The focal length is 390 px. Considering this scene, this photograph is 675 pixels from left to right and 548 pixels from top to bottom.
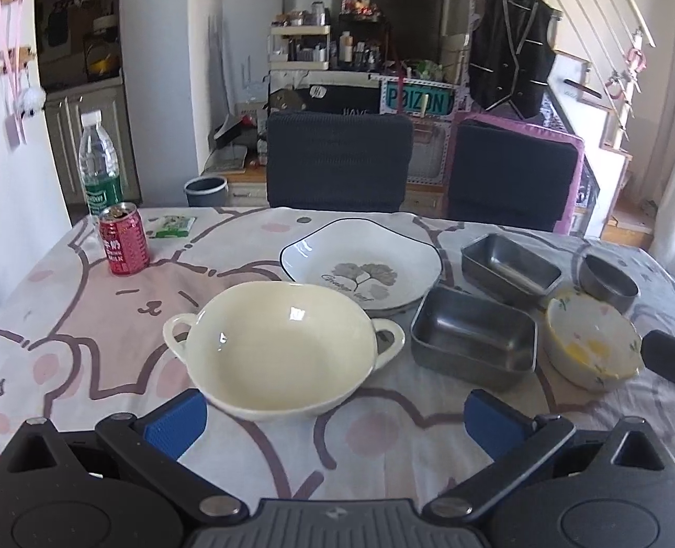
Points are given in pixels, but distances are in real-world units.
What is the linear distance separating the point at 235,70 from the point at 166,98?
579 mm

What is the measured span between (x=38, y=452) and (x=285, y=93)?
221.5 centimetres

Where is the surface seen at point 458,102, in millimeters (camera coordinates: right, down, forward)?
(640, -927, 1883)

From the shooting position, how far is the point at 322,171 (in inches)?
40.56

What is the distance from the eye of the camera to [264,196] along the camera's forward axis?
2218mm

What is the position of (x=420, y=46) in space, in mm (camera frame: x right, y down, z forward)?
(515, -1433, 2119)

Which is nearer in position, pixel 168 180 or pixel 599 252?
pixel 599 252

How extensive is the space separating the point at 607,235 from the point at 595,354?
7.928ft

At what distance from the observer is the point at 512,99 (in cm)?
177.2

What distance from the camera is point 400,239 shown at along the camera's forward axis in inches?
22.59

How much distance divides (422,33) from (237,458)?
2.515 metres

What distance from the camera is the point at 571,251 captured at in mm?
642

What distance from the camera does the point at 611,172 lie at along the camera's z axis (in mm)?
1995

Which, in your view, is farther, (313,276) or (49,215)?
(49,215)

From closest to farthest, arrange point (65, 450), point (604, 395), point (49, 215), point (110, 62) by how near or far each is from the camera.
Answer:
point (65, 450), point (604, 395), point (49, 215), point (110, 62)

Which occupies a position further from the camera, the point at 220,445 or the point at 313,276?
the point at 313,276

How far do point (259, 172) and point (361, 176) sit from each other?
4.429ft

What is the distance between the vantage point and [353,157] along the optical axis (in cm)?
101.4

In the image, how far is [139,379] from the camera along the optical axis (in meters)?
0.370

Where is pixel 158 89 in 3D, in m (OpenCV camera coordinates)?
(-1.000, -1.059, 1.869)

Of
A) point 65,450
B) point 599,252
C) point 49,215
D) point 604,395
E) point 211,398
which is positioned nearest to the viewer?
point 65,450

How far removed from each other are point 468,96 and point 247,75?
1404mm

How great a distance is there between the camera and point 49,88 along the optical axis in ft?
6.778
